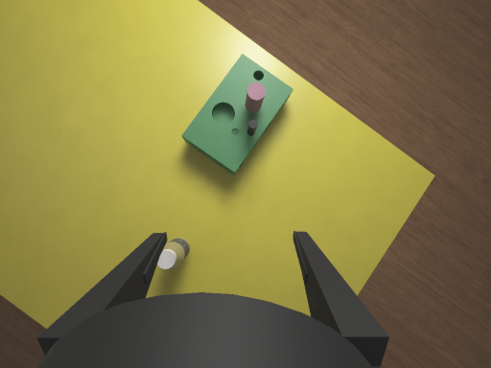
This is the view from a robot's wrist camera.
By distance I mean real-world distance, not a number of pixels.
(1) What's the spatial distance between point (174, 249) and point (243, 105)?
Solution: about 30 cm
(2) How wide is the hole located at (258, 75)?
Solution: about 2 cm
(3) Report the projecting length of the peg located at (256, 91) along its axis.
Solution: about 6 cm
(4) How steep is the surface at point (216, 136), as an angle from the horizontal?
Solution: about 0 degrees
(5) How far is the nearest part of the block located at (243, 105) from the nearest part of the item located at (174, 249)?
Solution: about 17 cm
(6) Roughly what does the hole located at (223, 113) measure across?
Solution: about 5 cm
